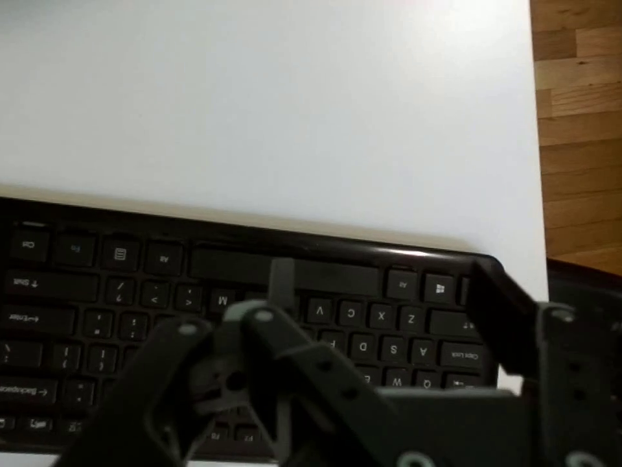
point (93, 440) depth (from camera) (cm): 8.0
point (188, 370) depth (from camera) (cm): 9.9
point (579, 107) depth (from camera) (cm): 111.5
point (214, 376) depth (from camera) (cm): 11.3
point (326, 295) depth (from camera) (cm): 28.3
